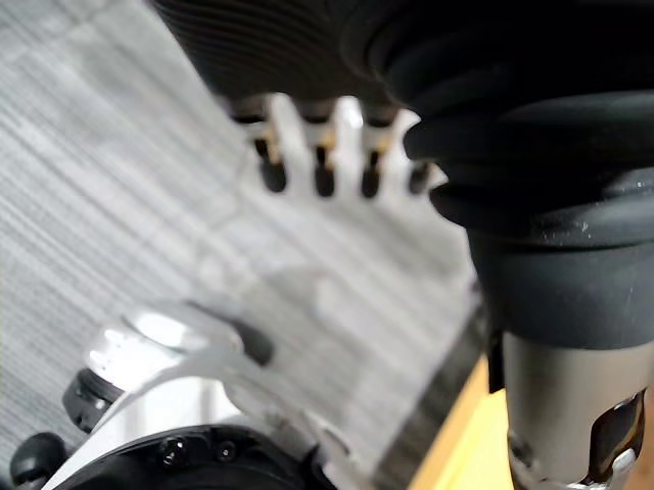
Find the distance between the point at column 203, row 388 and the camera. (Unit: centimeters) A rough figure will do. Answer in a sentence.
The depth is 17 centimeters.
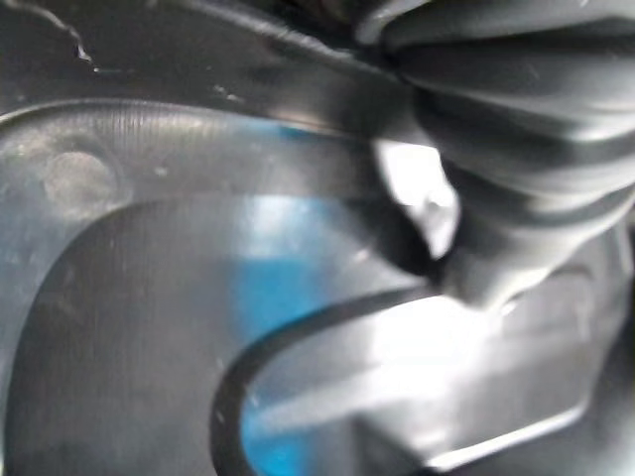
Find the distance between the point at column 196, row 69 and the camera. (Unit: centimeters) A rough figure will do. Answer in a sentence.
The depth is 7 centimeters.
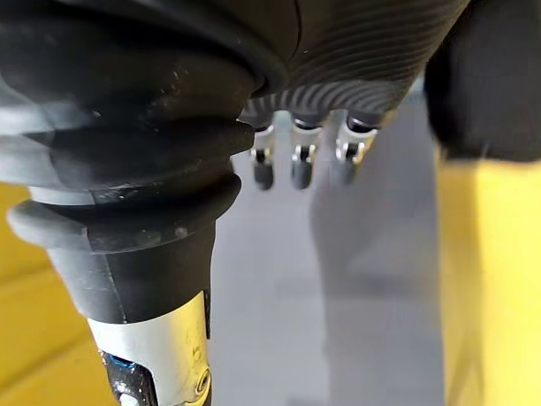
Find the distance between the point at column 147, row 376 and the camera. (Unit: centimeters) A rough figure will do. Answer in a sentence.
The depth is 8 centimeters.
